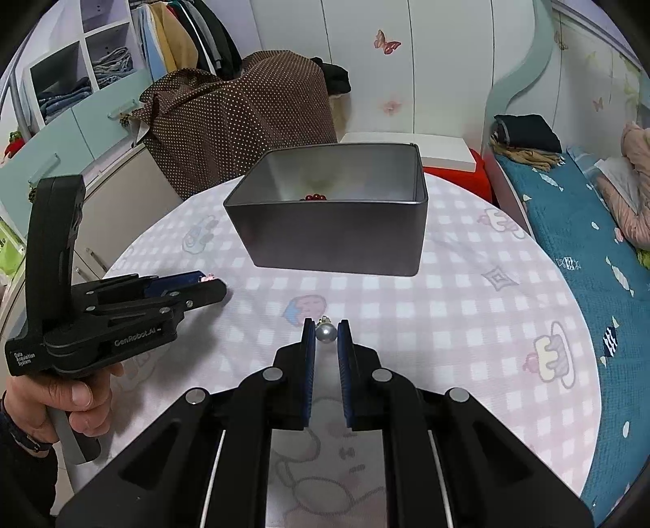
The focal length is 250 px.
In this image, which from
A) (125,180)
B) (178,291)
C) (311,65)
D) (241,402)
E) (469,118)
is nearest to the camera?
(241,402)

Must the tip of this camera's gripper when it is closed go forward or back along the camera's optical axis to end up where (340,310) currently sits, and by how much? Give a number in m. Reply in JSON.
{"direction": "forward", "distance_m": 0.048}

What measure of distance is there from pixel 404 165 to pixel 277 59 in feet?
2.482

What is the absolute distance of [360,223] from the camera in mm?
157

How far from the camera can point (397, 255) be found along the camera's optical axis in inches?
6.78

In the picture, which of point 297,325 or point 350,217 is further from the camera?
point 297,325

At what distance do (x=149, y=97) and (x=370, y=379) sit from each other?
1.073 metres

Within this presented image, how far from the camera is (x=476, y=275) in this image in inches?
6.84

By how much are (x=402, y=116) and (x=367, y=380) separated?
1327mm

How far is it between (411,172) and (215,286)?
0.196 m

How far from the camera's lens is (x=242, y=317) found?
7.37 inches

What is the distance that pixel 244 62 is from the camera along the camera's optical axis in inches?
35.54

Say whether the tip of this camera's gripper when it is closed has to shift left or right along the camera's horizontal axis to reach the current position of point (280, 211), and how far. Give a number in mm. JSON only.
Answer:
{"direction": "left", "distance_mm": 31}

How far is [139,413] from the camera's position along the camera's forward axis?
0.445 ft

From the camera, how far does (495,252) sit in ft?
0.603

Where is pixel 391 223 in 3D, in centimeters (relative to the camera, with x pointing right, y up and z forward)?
(4.1, 2.6, 15.1)

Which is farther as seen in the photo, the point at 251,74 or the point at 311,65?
the point at 311,65

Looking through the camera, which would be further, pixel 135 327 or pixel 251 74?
pixel 251 74

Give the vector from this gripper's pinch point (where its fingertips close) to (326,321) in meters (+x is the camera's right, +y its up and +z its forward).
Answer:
(0.000, 0.006, 0.004)

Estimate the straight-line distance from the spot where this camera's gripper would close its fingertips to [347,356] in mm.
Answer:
39

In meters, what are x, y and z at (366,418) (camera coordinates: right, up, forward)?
(0.012, -0.045, 0.063)

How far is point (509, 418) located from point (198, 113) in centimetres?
83.6

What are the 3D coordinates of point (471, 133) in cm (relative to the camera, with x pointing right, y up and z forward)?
(75.5, 67.3, 100.2)

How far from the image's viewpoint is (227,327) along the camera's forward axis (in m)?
0.182

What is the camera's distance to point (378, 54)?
2.785 ft

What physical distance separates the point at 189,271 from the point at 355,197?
0.188 meters

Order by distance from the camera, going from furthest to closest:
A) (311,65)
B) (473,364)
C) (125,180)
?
(311,65), (125,180), (473,364)
